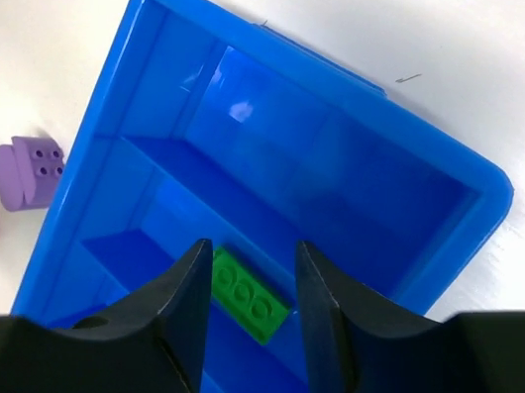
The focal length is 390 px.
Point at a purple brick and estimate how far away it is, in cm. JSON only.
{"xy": [29, 166], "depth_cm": 33.6}
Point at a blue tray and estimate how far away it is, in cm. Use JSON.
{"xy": [223, 133], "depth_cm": 27.3}
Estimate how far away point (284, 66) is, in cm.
16.5
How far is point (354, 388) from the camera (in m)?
0.061
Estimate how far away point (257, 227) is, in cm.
22.6
